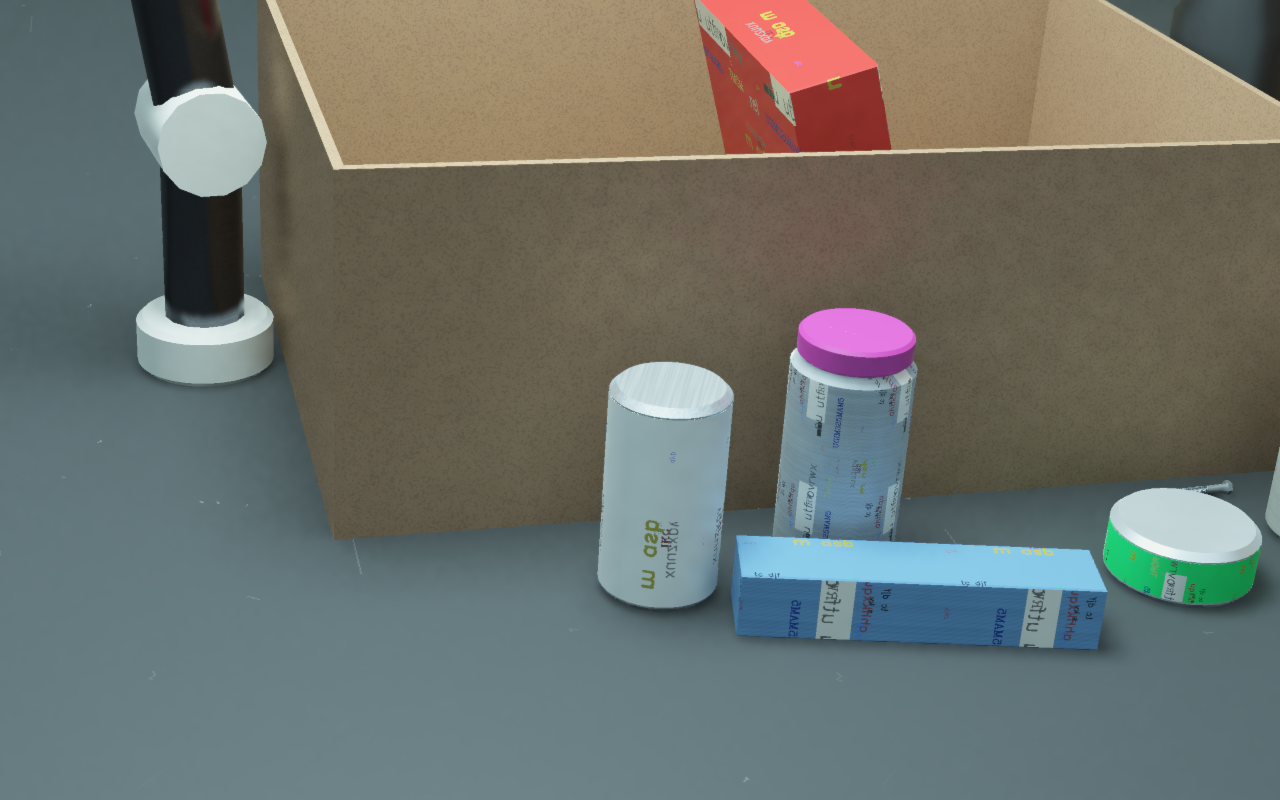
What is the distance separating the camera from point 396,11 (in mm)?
1468

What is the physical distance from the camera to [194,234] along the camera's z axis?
52.17 inches

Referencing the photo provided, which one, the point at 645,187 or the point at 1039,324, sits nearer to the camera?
the point at 645,187

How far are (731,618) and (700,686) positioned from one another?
7.1cm

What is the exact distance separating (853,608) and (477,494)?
229 mm

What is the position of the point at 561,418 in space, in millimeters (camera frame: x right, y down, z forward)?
(-44, 10, 1189)

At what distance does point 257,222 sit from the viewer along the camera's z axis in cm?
162.5

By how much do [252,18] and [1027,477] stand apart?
1.150 metres

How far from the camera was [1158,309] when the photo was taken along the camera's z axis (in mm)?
1263

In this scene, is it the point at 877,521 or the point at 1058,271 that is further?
the point at 1058,271

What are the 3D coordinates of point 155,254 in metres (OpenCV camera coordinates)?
(-0.358, -0.108, 1.553)

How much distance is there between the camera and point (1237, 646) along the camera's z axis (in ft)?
3.741

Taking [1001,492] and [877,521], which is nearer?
[877,521]

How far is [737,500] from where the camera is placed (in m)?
1.244

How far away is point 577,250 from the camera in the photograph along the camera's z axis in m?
1.147

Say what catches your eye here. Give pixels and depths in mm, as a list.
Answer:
- box (916, 593): 1109 mm

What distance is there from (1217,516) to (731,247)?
31.9 cm

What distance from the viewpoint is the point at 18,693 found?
1.028 m
